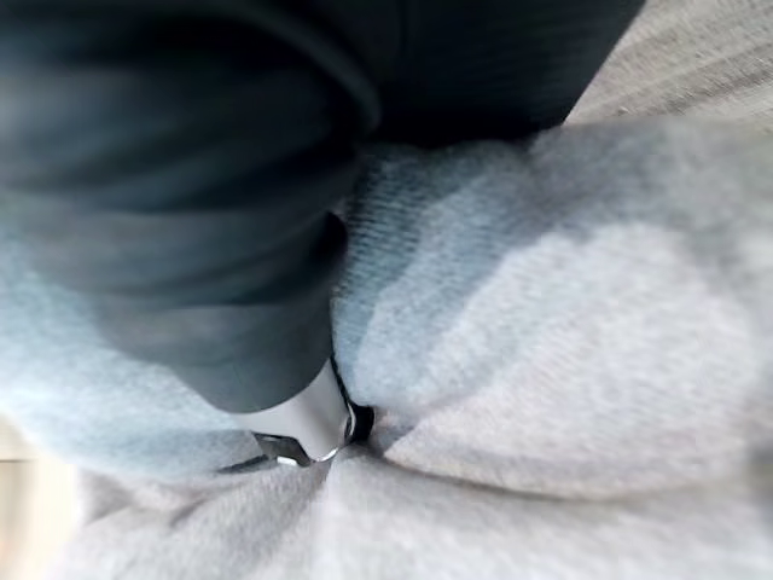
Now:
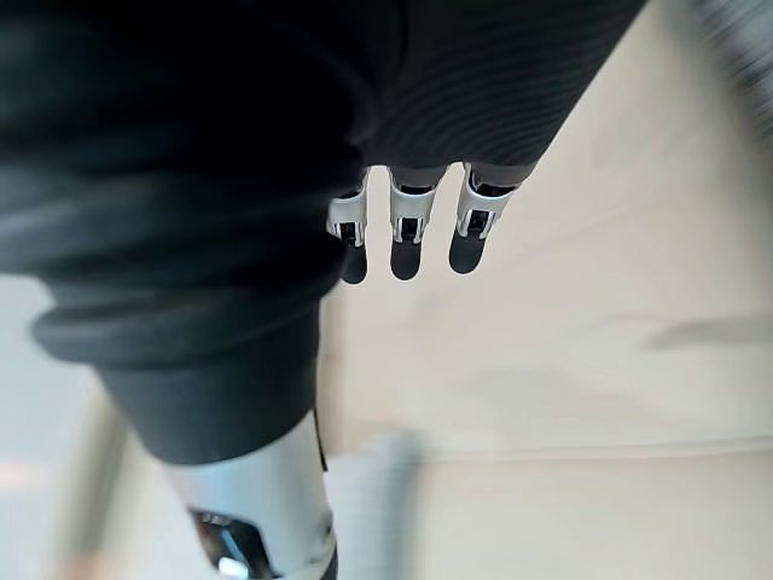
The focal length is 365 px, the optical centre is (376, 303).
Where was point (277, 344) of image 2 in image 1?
on the gripper
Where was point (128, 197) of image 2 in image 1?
on the gripper
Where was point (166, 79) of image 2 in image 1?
on the gripper
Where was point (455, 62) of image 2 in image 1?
on the gripper
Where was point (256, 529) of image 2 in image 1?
on the gripper
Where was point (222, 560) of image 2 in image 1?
on the gripper
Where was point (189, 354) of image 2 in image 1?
on the gripper
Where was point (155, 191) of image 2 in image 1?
on the gripper
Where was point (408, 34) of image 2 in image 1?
on the gripper
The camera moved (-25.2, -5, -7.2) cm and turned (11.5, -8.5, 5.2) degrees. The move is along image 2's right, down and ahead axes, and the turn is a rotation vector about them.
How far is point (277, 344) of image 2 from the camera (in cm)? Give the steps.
In image 1: it moves with the camera, so can't triangulate
Depth by eye ≈ 6.1 cm
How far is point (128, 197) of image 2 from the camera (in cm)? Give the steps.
In image 1: it moves with the camera, so can't triangulate
Depth by eye ≈ 4.3 cm
